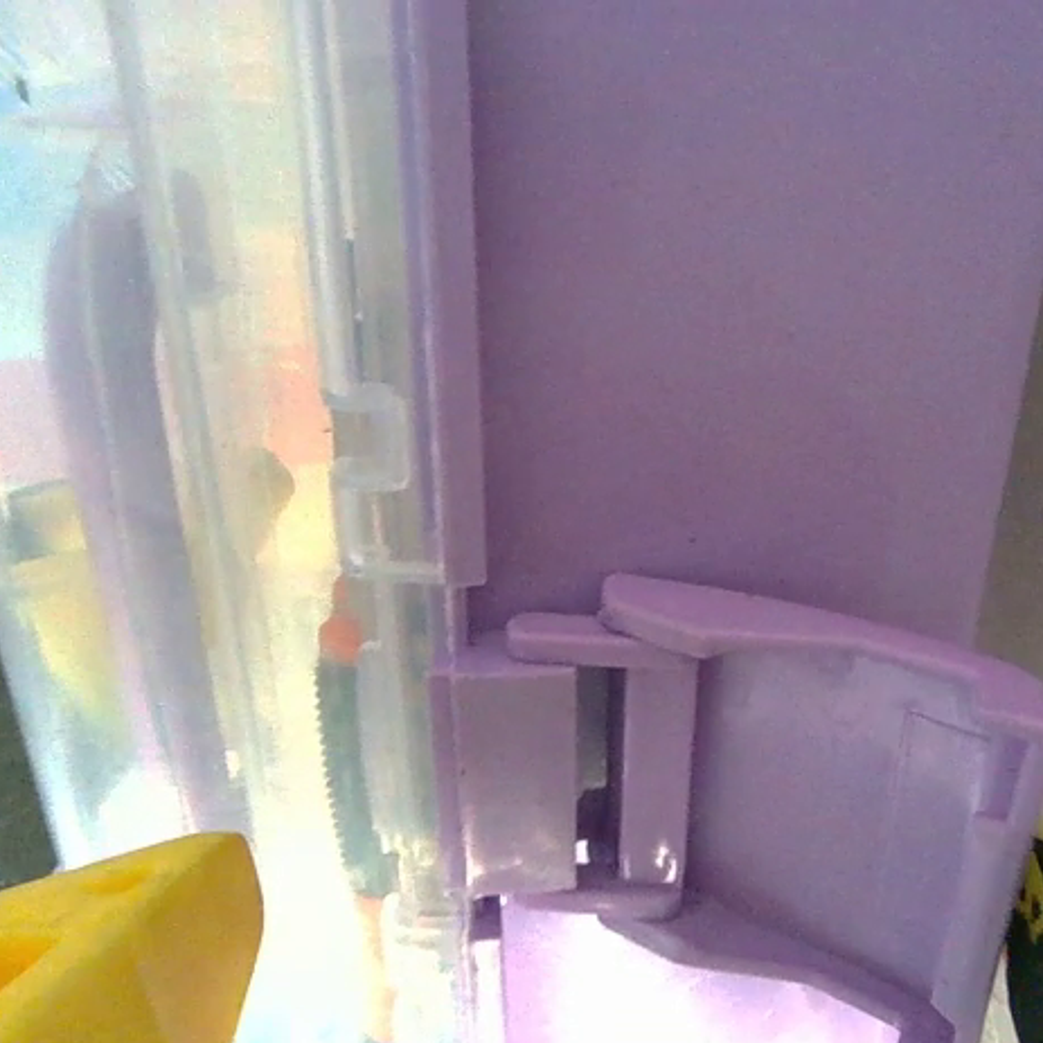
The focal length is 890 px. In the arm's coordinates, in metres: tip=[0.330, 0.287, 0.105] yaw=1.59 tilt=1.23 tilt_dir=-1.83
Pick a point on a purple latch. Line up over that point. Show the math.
Purple latch: pixel (796, 767)
Going straight down, the gripper lands at: (618, 877)
Error right in the image ≈ 0.012 m
Error up in the image ≈ 0.015 m
Image right, in the arm's axes = (cos(yaw), sin(yaw)) = (cos(1.59), sin(1.59)) = (-0.019, 1.000)
Image up, in the arm's axes = (-sin(yaw), cos(yaw)) = (-1.000, -0.019)
Move = error right · image right + error up · image up = 0.012 · (-0.019, 1.000) + 0.015 · (-1.000, -0.019) = (-0.015, 0.012) m
Goal = tip + move = (0.330, 0.287) + (-0.015, 0.012) = (0.315, 0.299) m
Length of the move = √((-0.015)² + 0.012²) = 0.019 m
Lined up before moving (within 0.02 m)? 0.019 < 0.02, so yes
